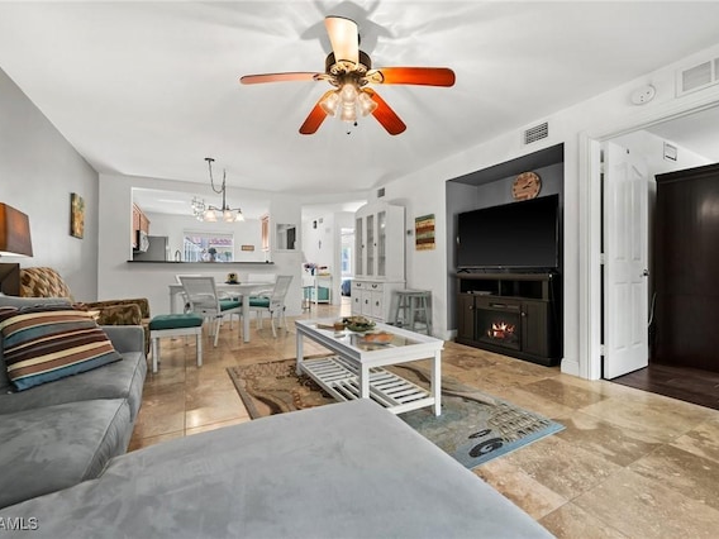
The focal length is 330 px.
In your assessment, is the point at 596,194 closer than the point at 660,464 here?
No

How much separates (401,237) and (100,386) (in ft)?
13.8

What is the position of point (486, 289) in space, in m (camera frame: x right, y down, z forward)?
(1.53, 0.24, 3.99)

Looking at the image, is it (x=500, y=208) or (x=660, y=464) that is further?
(x=500, y=208)

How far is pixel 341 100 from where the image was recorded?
6.67 feet

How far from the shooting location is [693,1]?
1.81 m

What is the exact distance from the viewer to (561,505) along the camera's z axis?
1307mm

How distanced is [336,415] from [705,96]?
3.08 metres

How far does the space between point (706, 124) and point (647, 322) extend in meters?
1.91

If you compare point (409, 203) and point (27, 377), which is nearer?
point (27, 377)

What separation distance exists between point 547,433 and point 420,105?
2.64 metres

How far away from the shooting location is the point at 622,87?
8.59 feet

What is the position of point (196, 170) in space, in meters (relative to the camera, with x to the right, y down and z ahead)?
(-2.38, -1.46, 4.80)

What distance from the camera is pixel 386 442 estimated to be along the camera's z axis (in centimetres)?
85

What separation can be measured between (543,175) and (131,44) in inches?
159

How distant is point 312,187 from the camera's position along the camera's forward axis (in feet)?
19.2

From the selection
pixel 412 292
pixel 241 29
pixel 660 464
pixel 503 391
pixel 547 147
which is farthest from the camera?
pixel 412 292

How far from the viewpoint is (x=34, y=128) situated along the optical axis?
2.90 m

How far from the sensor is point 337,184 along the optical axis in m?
5.62

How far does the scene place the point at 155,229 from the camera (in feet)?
27.5

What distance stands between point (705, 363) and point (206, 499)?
4.23m

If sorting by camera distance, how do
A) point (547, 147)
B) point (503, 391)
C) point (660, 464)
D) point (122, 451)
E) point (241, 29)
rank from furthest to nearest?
point (547, 147), point (503, 391), point (241, 29), point (660, 464), point (122, 451)

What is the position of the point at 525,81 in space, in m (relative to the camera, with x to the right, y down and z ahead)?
(1.29, -1.46, 2.57)
